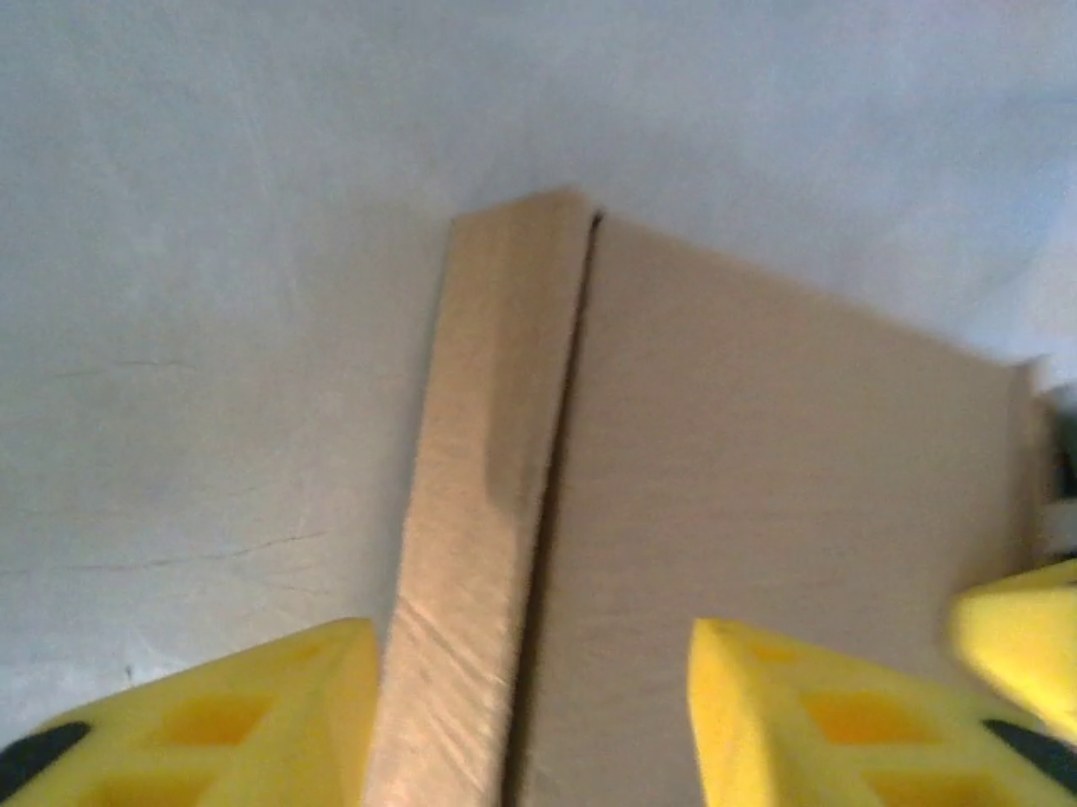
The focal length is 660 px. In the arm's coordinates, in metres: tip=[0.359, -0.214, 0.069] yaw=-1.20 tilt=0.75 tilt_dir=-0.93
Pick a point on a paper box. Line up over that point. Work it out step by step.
Paper box: pixel (774, 488)
Spot straight below the gripper: (347, 526)
Offset right in the image ~ 0.077 m
Offset up in the image ~ 0.002 m
Image right, in the arm's axes = (cos(yaw), sin(yaw)) = (cos(-1.20), sin(-1.20)) = (0.362, -0.932)
Image up, in the arm's axes = (-sin(yaw), cos(yaw)) = (0.932, 0.362)
Move = offset right * image right + offset up * image up = 0.077 * (0.362, -0.932) + 0.002 * (0.932, 0.362) = (0.030, -0.071) m
New position = tip + move = (0.359, -0.214) + (0.030, -0.071) = (0.389, -0.285) m
Length of the move = sqrt(0.030**2 + (-0.071)**2) = 0.077 m
Lined up before moving (within 0.02 m)? 0.077 >= 0.02, so no
